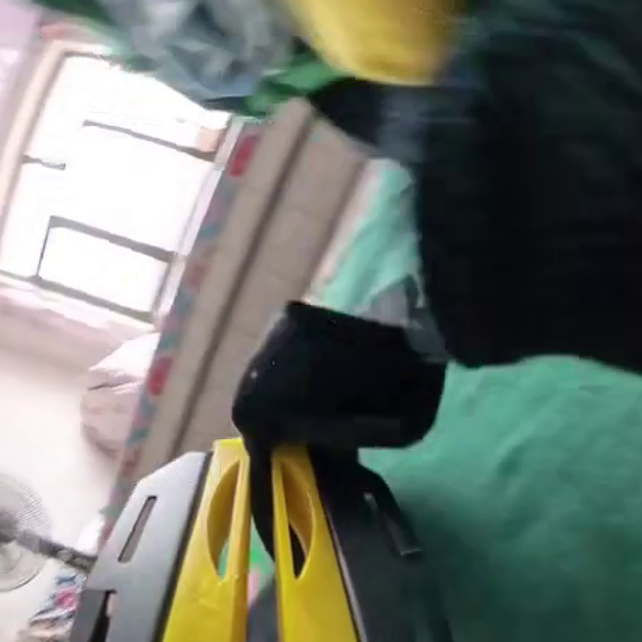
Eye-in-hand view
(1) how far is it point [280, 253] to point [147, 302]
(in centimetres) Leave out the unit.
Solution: 312.0
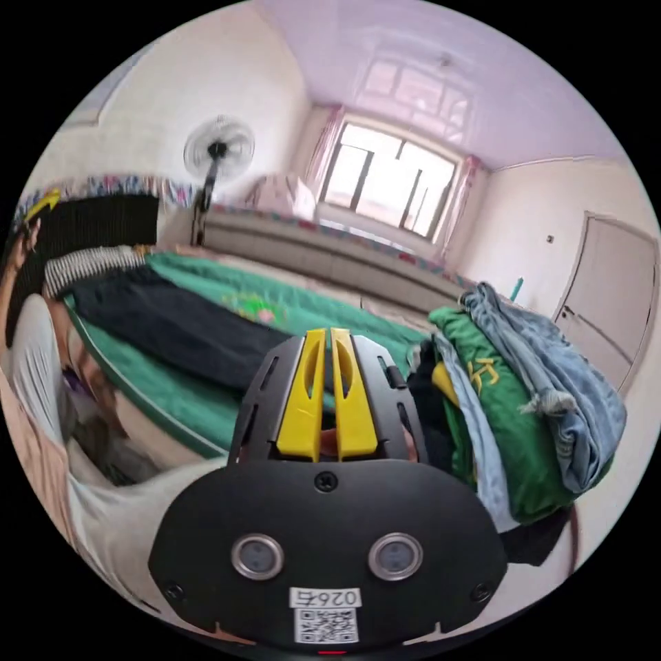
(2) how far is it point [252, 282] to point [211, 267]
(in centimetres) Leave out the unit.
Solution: 37.1
